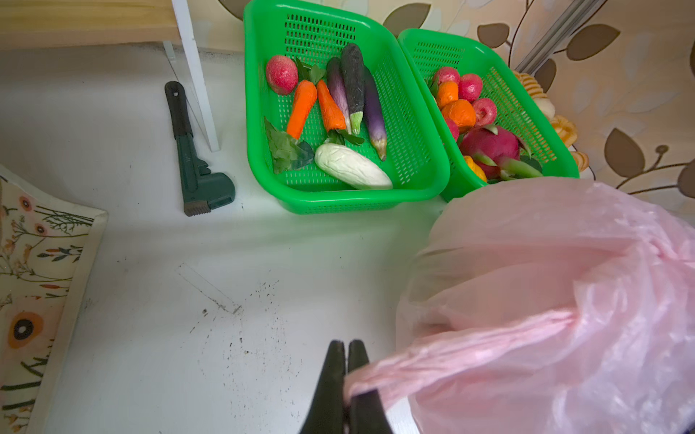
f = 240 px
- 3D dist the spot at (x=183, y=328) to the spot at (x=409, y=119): 40.5 centimetres
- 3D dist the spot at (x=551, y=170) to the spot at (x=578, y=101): 33.5 centimetres
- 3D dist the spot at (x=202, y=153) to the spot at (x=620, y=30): 89.5 centimetres
